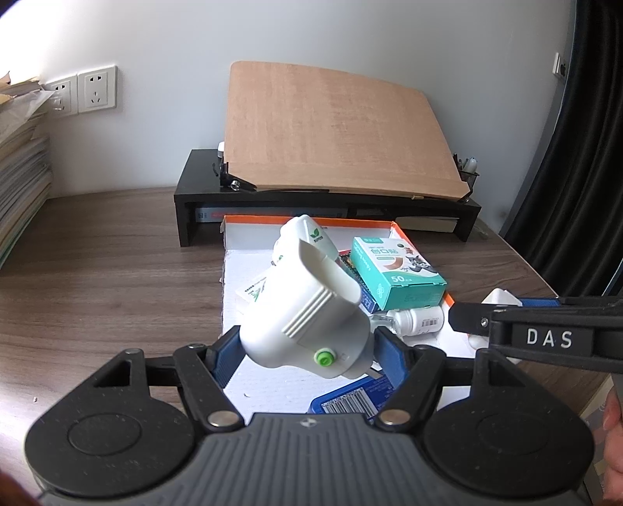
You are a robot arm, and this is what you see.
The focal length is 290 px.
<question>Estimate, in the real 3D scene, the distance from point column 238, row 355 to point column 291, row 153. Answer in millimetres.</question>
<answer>About 305 millimeters.</answer>
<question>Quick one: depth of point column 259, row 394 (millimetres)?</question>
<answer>About 217 millimeters.</answer>
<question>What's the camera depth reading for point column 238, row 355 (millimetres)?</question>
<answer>About 122 millimeters.</answer>
